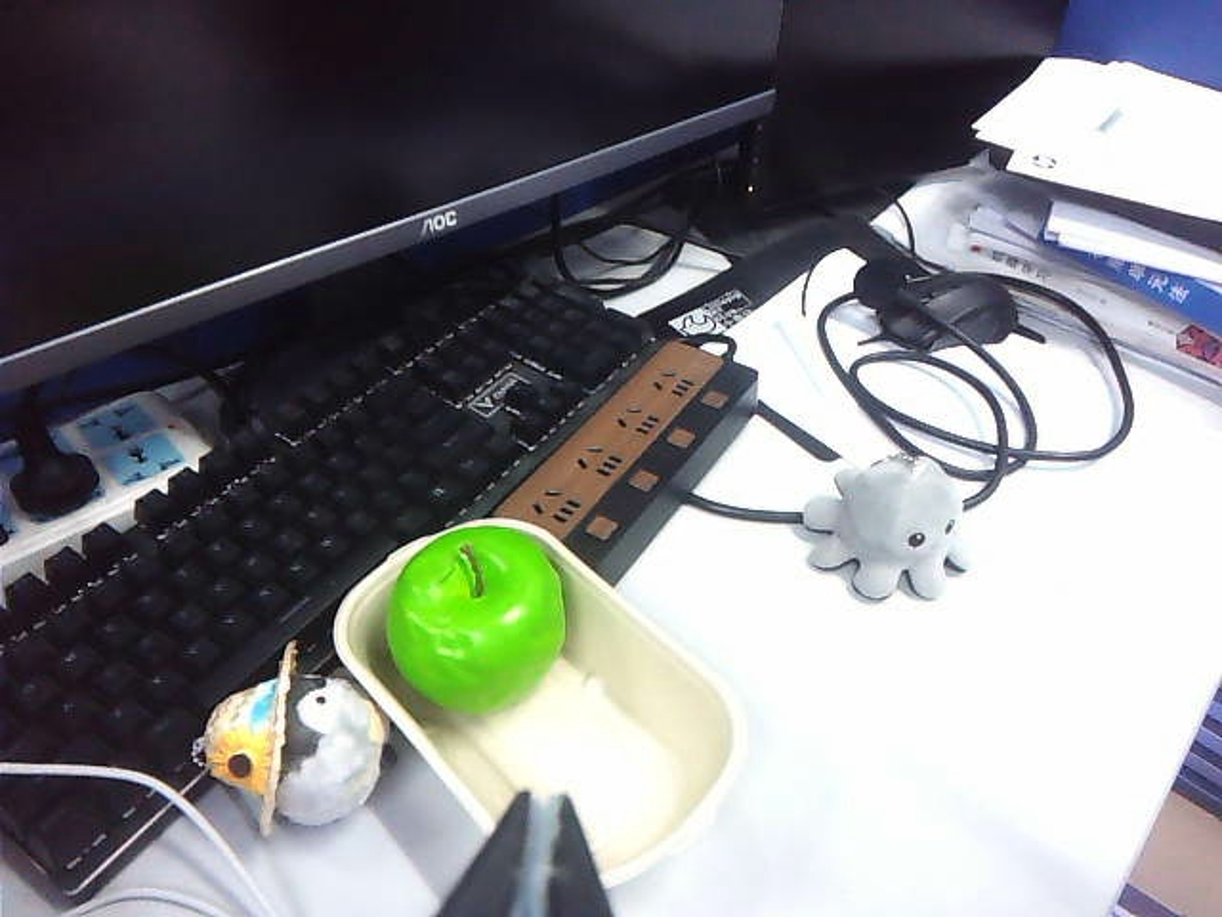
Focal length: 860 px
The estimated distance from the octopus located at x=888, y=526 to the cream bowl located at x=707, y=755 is 16.3cm.
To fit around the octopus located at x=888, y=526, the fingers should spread 8.4cm.
